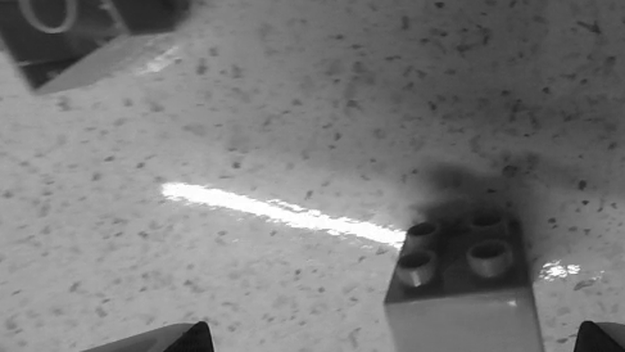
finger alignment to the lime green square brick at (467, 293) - right: 0.015 m, up: 0.002 m
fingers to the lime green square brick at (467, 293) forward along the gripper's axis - 0.013 m
